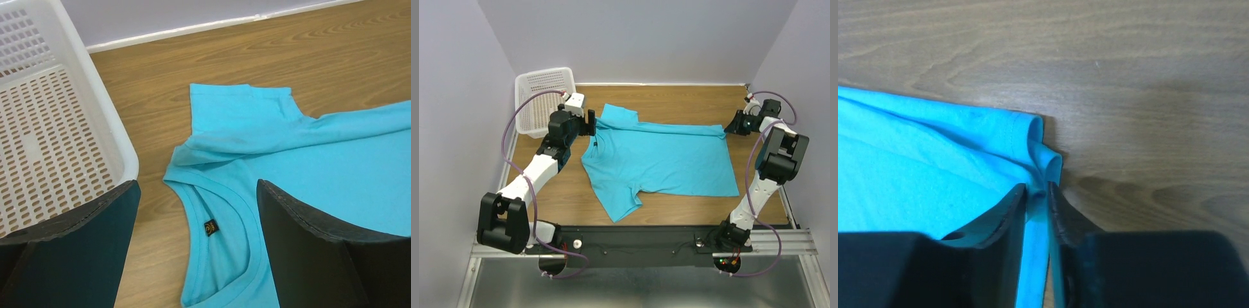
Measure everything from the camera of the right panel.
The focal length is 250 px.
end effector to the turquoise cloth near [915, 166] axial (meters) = 0.055
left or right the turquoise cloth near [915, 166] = left
